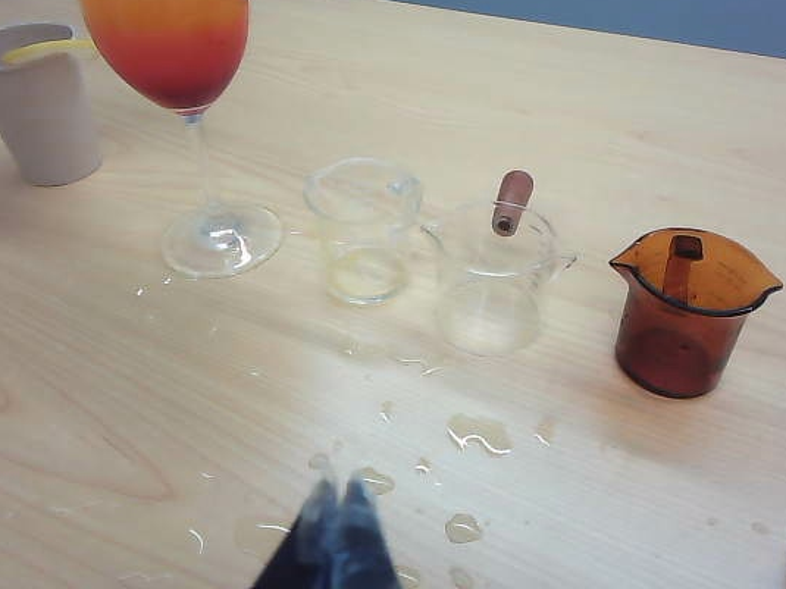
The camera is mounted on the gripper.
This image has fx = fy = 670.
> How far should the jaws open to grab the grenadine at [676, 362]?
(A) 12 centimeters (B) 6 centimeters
B
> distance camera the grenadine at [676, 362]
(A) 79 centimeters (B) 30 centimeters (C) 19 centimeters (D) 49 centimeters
B
